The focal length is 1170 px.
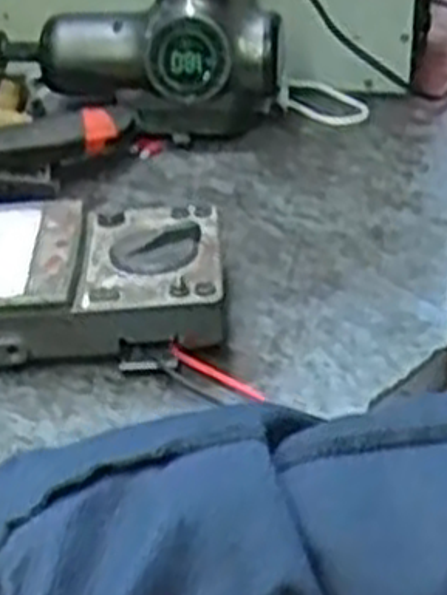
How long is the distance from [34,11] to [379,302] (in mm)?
417

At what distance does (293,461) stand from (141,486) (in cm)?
5.0

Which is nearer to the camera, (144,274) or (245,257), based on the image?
(144,274)

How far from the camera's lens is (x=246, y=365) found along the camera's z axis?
61.5cm

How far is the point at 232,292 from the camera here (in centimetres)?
67.1

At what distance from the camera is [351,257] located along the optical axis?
698mm

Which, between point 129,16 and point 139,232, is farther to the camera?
point 129,16

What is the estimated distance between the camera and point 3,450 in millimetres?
555

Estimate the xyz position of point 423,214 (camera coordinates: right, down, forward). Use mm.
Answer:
(124, -52, 740)

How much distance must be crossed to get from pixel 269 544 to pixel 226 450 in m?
0.031

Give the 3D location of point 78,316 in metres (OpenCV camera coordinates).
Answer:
(-0.074, 0.009, 0.588)

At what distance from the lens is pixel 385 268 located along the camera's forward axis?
0.685 m

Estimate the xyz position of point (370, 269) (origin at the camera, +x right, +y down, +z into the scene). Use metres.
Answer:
(0.085, -0.016, 0.683)

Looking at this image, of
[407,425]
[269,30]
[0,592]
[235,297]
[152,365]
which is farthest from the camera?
[269,30]

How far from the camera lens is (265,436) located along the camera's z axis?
1.070 ft

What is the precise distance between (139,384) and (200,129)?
11.81 inches

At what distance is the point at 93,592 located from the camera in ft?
0.932

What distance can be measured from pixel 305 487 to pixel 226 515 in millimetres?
33

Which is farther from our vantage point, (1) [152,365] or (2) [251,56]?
(2) [251,56]

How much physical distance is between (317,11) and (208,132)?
11.3cm

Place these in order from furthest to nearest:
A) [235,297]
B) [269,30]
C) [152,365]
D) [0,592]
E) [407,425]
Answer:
1. [269,30]
2. [235,297]
3. [152,365]
4. [407,425]
5. [0,592]

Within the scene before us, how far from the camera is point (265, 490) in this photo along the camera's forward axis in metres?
0.309

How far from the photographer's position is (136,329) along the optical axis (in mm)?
596
